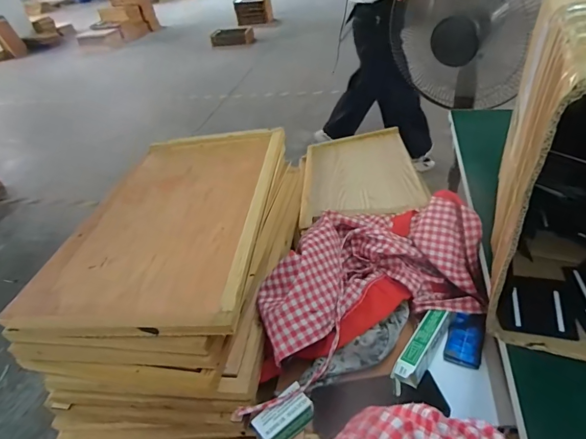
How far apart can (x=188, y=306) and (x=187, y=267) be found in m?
0.079

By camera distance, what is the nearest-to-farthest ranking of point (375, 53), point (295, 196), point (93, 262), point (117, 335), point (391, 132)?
1. point (117, 335)
2. point (93, 262)
3. point (295, 196)
4. point (391, 132)
5. point (375, 53)

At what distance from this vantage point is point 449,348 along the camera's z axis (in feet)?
1.825

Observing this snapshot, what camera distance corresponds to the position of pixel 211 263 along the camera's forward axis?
55.2 cm

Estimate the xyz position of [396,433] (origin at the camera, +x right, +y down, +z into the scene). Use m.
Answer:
(0.071, 0.146, 0.261)

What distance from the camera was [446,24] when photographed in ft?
3.184

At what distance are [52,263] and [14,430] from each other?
1013 mm

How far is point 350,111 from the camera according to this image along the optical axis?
86.96 inches

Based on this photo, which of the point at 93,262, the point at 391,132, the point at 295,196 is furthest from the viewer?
the point at 391,132

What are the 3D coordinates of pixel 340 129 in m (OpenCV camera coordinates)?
(0.286, -0.535, 2.292)

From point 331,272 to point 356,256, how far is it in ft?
0.352

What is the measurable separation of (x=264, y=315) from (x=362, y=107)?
1.853 m

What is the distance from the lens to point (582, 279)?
50.8cm

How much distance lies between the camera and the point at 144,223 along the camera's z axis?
0.639m

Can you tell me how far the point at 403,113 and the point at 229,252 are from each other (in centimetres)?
176.4

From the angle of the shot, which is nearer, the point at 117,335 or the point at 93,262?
the point at 117,335

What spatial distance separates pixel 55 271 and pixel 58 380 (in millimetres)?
159

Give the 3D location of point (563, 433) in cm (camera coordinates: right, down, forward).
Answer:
(28.2, 22.2, 39.1)

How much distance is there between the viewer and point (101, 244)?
24.80 inches

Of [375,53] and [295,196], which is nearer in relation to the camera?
[295,196]

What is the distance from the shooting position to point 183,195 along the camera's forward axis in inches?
27.02

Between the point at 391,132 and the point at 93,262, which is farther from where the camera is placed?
the point at 391,132

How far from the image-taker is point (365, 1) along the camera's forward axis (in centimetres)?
165.6
